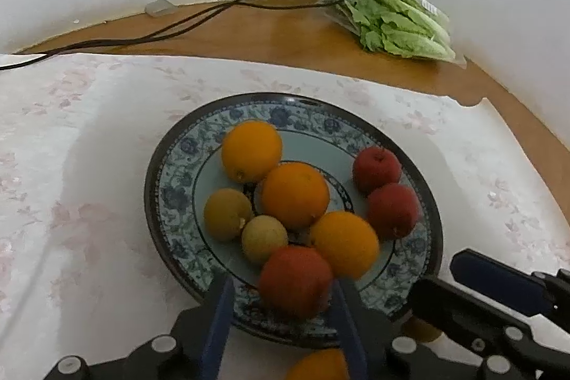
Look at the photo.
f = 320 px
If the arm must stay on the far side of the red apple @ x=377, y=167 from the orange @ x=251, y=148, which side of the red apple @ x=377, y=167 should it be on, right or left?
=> Right.
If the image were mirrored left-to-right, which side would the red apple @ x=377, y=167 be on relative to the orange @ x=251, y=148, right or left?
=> Left.
